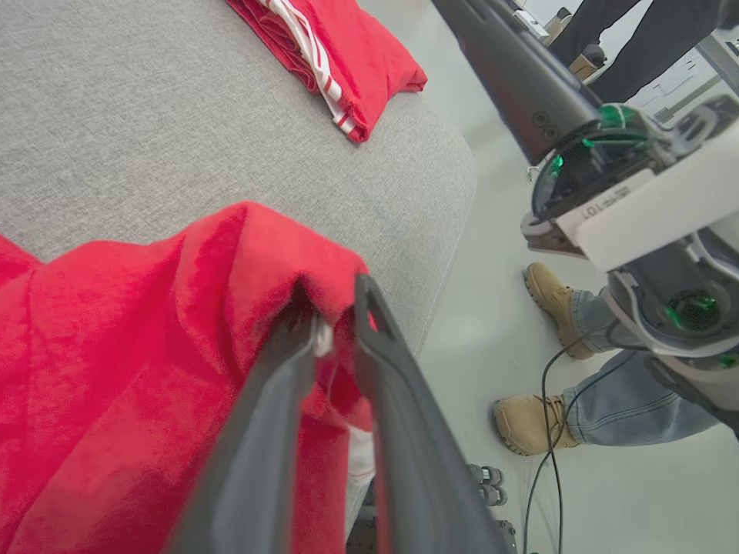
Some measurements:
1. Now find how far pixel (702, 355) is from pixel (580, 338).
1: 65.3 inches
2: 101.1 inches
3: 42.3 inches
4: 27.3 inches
3
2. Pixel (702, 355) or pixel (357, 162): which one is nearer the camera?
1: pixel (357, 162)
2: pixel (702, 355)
2
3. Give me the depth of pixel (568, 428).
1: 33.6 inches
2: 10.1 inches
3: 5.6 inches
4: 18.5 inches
1
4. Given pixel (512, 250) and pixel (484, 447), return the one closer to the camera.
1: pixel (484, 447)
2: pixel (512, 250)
1
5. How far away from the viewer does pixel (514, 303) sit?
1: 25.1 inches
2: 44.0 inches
2
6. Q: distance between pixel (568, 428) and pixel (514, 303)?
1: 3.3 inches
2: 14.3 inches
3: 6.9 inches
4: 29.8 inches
2
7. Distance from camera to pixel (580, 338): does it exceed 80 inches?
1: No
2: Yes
1
